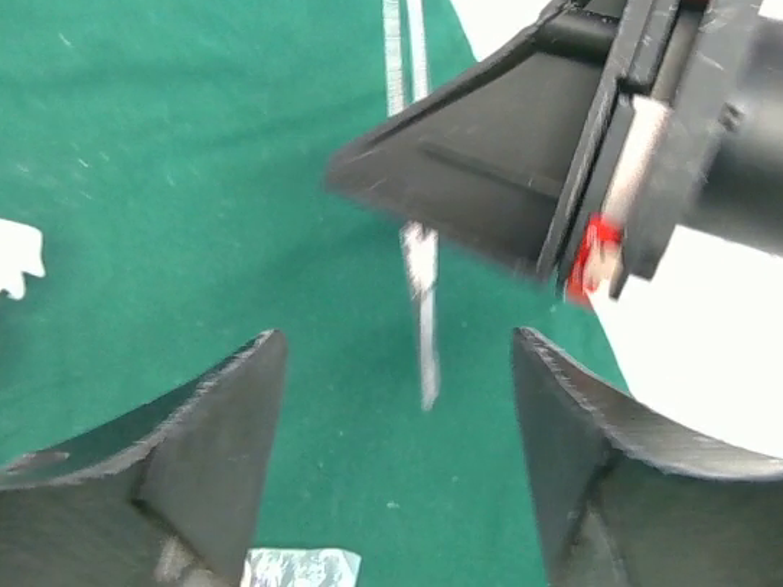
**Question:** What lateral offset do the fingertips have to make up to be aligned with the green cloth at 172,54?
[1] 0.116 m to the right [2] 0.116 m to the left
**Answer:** 2

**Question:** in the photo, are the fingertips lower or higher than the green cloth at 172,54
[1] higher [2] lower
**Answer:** 2

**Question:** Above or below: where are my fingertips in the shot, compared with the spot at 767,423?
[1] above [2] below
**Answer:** 1

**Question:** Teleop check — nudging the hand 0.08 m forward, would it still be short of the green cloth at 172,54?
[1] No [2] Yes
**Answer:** 2

